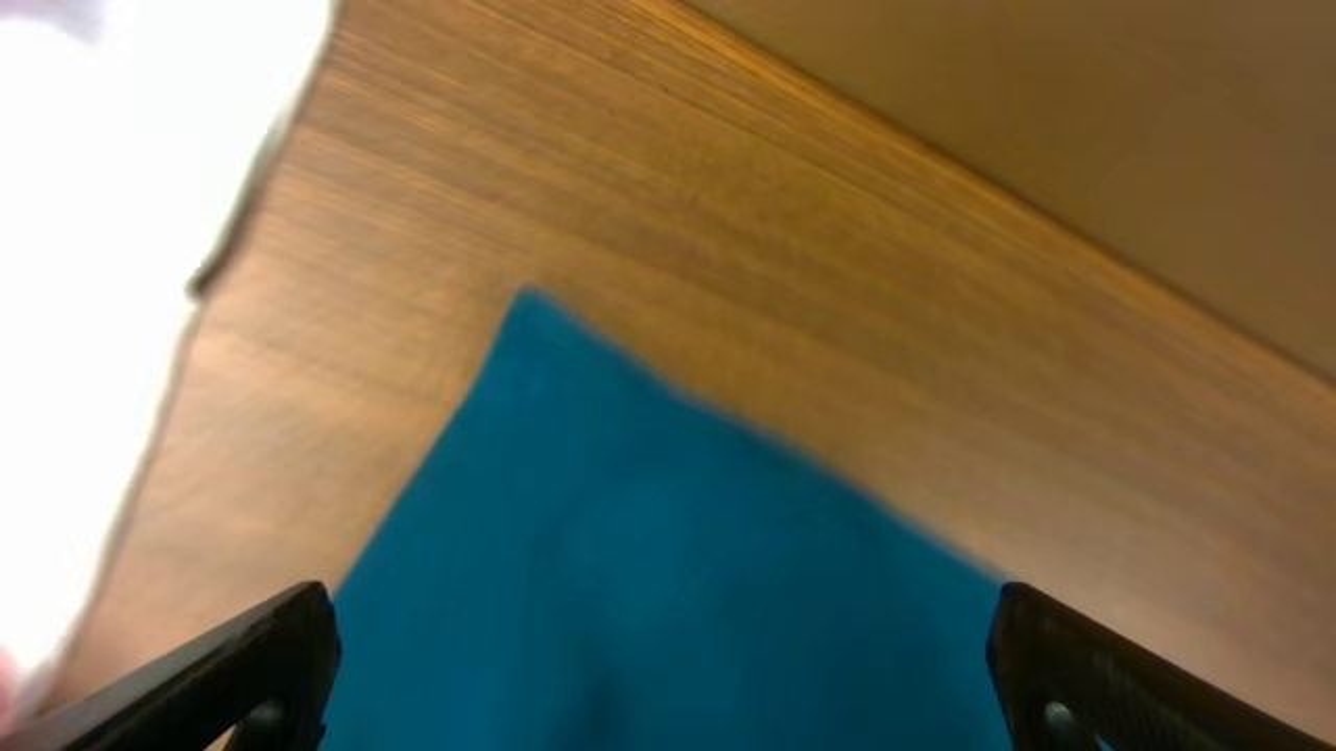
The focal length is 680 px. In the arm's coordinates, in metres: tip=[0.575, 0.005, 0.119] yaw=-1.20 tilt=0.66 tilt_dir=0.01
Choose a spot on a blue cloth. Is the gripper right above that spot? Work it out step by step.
Blue cloth: at (629, 587)
Where the gripper would land: (554, 541)
Error right in the image ≈ 0.026 m
Error up in the image ≈ -0.014 m
Image right, in the arm's axes = (cos(yaw), sin(yaw)) = (cos(-1.20), sin(-1.20)) = (0.362, -0.932)
Image up, in the arm's axes = (-sin(yaw), cos(yaw)) = (0.932, 0.362)
Move = error right · image right + error up · image up = 0.026 · (0.362, -0.932) + (-0.014) · (0.932, 0.362) = (-0.004, -0.029) m
Goal = tip + move = (0.575, 0.005) + (-0.004, -0.029) = (0.571, -0.024) m
Distance to move = √((-0.004)² + (-0.029)²) = 0.029 m
Lined up (within 0.02 m)? 0.029 ≥ 0.02, so no
